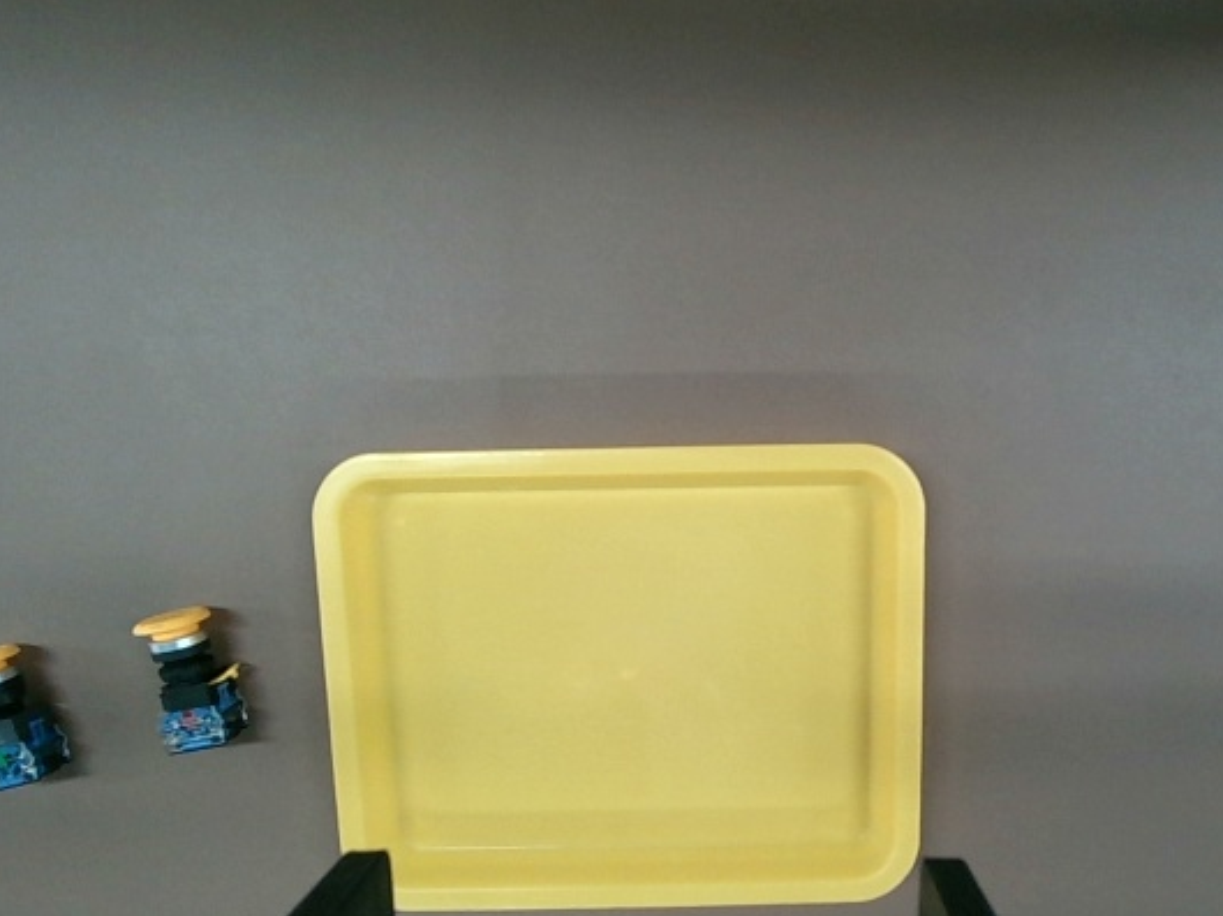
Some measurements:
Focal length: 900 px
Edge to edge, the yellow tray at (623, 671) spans 332 mm.
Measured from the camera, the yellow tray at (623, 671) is 527 mm away.
